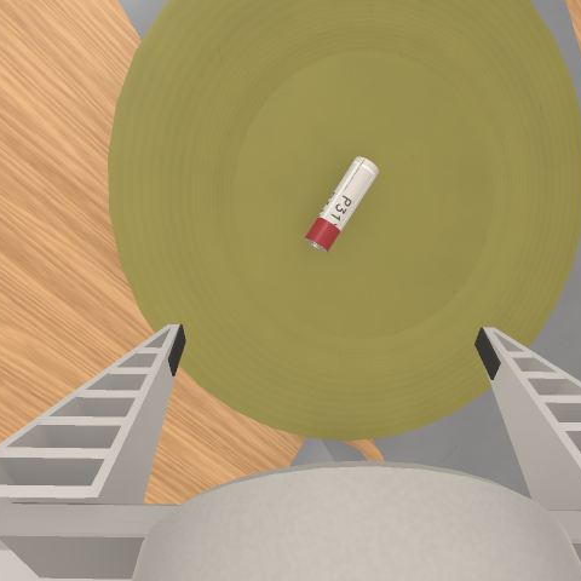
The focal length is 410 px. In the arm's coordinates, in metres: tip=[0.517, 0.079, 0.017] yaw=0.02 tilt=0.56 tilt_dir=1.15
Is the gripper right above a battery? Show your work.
Battery: at (341, 203)
Spot straight below the gripper: (275, 291)
Error right in the picture ≈ 0.031 m
Error up in the picture ≈ 0.046 m
Picture right, in the arm's axes = (cos(yaw), sin(yaw)) = (cos(0.02), sin(0.02)) = (1.000, 0.020)
Picture up, in the arm's axes = (-sin(yaw), cos(yaw)) = (-0.020, 1.000)
Move = error right × picture right + error up × picture up = 0.031 × (1.000, 0.020) + 0.046 × (-0.020, 1.000) = (0.030, 0.047) m
New position = tip + move = (0.517, 0.079) + (0.030, 0.047) = (0.547, 0.126) m
Distance to move = √(0.030² + 0.047²) = 0.056 m
Lined up (within 0.02 m)? 0.056 ≥ 0.02, so no
